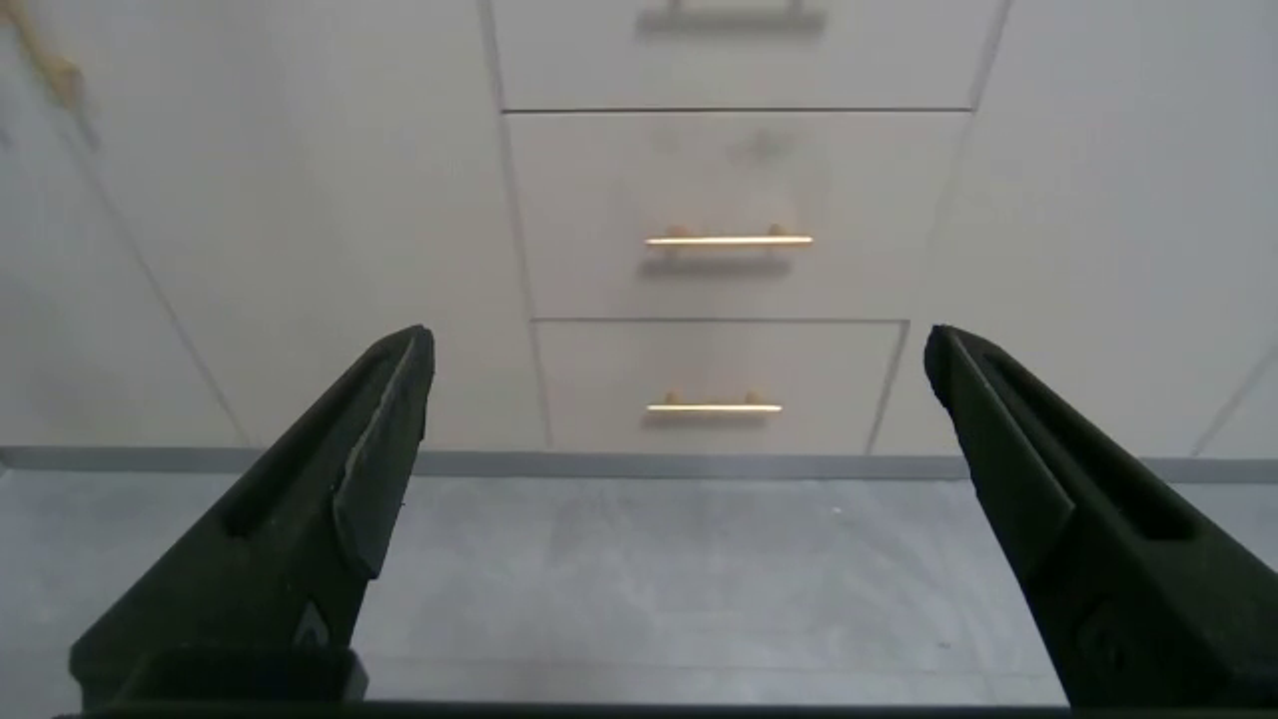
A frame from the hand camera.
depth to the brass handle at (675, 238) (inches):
26
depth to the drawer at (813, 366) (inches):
30
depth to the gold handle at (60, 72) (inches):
22
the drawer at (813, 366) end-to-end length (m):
0.41
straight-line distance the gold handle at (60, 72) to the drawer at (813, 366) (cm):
78
